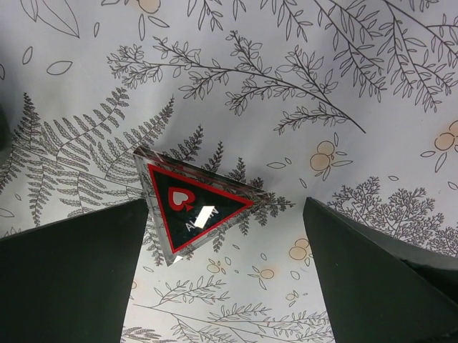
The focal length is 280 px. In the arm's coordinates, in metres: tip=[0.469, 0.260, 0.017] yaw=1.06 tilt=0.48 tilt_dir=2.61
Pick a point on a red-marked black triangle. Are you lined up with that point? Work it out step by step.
Red-marked black triangle: pixel (195, 207)
Spot straight below the gripper: (223, 205)
Error right in the image ≈ -0.014 m
Error up in the image ≈ 0.001 m
Image right, in the arm's axes = (cos(yaw), sin(yaw)) = (cos(1.06), sin(1.06)) = (0.489, 0.872)
Image up, in the arm's axes = (-sin(yaw), cos(yaw)) = (-0.872, 0.489)
Move = error right × image right + error up × image up = -0.014 × (0.489, 0.872) + 0.001 × (-0.872, 0.489) = (-0.008, -0.012) m
New position = tip + move = (0.469, 0.260) + (-0.008, -0.012) = (0.461, 0.248) m
Length of the move = √((-0.008)² + (-0.012)²) = 0.014 m
Lined up (within 0.02 m)? 0.014 < 0.02, so yes
